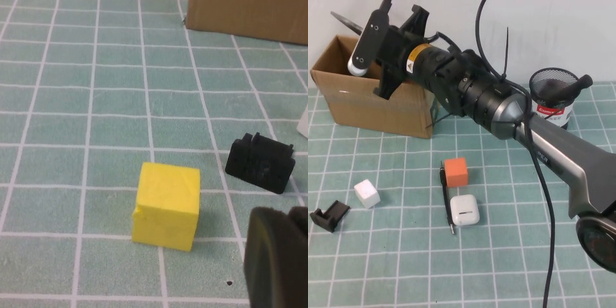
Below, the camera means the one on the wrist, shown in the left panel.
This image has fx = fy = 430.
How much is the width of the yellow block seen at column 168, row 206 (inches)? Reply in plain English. Edge to edge, the yellow block seen at column 168, row 206 spans 1.4 in.
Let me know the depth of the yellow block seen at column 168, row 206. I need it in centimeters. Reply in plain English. In camera coordinates, the yellow block seen at column 168, row 206 has a depth of 23.7 cm.
